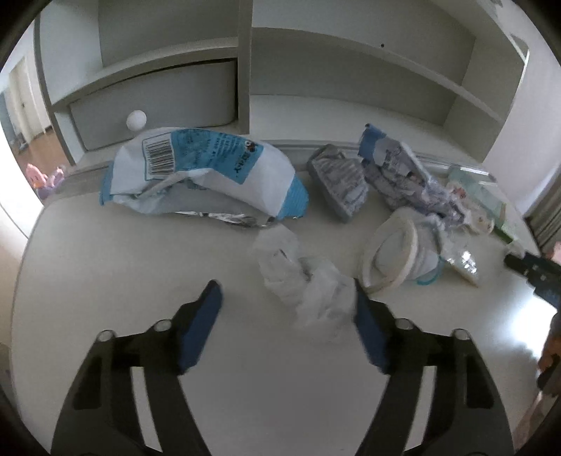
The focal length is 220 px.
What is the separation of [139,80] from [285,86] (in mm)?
244

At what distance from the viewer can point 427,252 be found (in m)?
0.12

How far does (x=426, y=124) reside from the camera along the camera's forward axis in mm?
363

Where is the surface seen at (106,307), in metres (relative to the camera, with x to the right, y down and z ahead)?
(-0.124, 0.054, 0.110)

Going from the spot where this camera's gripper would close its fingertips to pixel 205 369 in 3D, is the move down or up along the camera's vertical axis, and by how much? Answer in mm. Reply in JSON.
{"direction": "down", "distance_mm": 45}

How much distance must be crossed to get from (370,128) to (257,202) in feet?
0.33

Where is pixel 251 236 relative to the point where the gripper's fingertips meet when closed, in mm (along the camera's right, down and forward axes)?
(-19, -31, 26)

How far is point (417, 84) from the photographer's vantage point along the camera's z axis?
0.30m

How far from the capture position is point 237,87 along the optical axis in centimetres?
19.5

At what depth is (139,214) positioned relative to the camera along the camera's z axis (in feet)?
0.52

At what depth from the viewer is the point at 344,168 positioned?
0.15 m

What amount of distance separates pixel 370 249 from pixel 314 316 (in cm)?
6.8

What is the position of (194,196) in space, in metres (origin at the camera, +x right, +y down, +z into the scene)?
(-0.061, -0.025, 0.147)

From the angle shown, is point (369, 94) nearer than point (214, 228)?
No

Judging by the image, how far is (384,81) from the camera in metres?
0.31

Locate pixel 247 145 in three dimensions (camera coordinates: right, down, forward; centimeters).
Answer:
(-2.0, -5.5, 12.8)

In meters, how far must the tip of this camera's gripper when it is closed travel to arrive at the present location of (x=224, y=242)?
0.05

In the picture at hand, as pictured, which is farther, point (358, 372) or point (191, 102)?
point (191, 102)

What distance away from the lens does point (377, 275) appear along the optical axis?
139mm

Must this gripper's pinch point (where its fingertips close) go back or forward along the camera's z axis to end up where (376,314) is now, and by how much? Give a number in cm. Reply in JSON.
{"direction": "back", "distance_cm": 4.5}

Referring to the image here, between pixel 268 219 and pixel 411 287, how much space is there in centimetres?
12.0

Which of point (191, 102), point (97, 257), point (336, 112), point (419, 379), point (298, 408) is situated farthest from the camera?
point (336, 112)

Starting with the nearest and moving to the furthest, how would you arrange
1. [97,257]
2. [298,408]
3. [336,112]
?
1. [298,408]
2. [97,257]
3. [336,112]

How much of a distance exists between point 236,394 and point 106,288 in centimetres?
11.8

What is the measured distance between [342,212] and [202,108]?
197 millimetres

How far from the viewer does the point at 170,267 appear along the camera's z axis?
136mm

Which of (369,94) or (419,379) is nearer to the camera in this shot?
(419,379)
